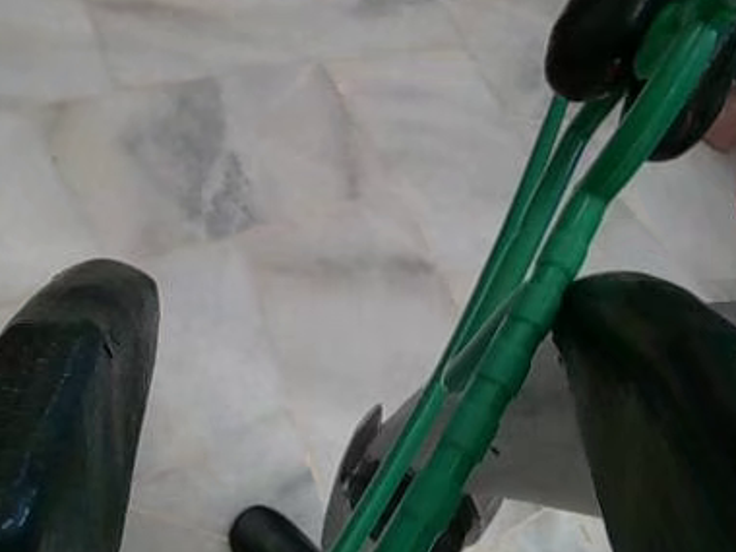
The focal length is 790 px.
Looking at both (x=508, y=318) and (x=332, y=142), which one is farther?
(x=332, y=142)

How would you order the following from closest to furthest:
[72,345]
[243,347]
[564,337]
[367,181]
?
[72,345]
[564,337]
[243,347]
[367,181]

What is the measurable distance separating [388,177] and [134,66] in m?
0.38

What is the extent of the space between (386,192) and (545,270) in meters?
0.99

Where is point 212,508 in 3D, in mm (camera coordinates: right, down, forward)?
(-161, 240, 806)

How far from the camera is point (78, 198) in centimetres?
91.6

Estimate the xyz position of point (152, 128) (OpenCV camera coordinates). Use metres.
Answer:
(-0.280, -0.190, 0.997)

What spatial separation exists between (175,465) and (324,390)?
19.3 centimetres

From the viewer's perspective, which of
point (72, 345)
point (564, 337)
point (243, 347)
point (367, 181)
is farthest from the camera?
point (367, 181)

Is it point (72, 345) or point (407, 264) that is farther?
point (407, 264)

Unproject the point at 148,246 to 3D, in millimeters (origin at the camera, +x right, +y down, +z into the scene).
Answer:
(-262, -34, 919)

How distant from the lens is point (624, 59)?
128mm

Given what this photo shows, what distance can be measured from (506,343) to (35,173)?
0.92 m

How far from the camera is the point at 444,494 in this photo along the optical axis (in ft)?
0.31

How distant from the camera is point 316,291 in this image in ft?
3.20

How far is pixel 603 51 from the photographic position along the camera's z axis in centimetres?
12.8

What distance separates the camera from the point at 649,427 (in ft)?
0.26

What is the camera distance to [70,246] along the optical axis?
2.904 feet

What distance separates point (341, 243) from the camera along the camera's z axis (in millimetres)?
1020

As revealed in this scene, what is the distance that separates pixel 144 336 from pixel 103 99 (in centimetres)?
98.4

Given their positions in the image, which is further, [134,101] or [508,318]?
[134,101]

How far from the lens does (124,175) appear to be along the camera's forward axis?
952 mm

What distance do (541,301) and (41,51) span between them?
104.3 cm
